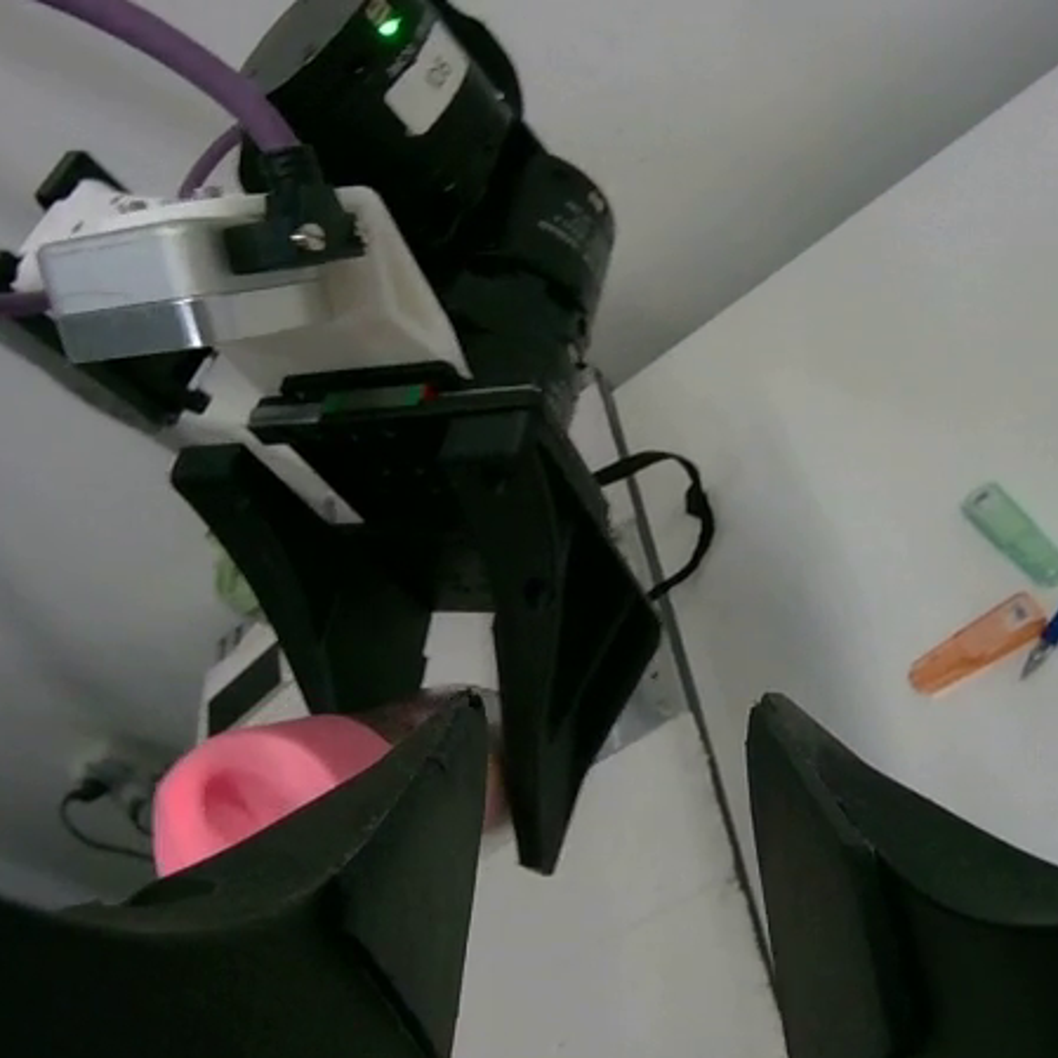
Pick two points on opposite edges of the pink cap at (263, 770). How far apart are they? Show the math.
Actual size ≈ 4.2 cm
Edges: (155, 825), (359, 723)
Apparent size = √((359 - 155)² + (825 - 723)²) = 228 px
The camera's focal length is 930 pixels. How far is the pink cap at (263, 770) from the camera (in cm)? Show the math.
Depth = focal length × actual size / apparent size = 930 × 4.2 / 228 = 17.1 cm
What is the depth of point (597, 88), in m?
0.781
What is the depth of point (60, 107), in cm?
71.3
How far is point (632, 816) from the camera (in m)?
0.639
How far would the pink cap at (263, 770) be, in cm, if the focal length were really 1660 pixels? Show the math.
Depth = focal length × actual size / apparent size = 1660 × 4.2 / 228 = 30.6 cm
